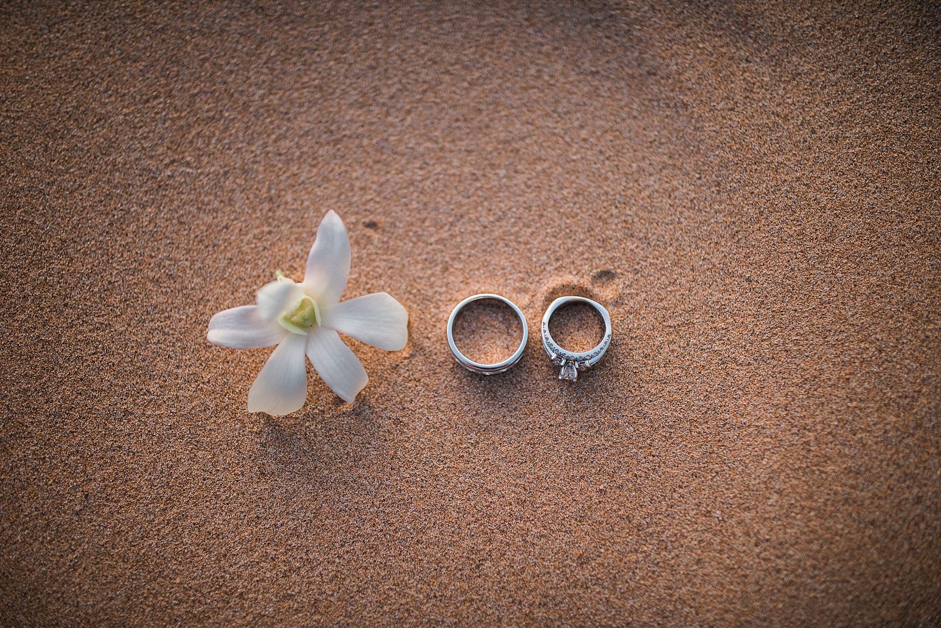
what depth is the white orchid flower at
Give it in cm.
~18.8 cm.
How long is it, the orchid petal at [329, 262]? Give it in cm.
~2.5 cm.
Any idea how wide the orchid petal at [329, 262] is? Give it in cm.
~1.1 cm.
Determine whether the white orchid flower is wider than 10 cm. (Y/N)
N.
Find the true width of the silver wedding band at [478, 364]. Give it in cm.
~2.3 cm.
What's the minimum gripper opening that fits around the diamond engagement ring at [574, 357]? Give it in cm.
~2.0 cm.
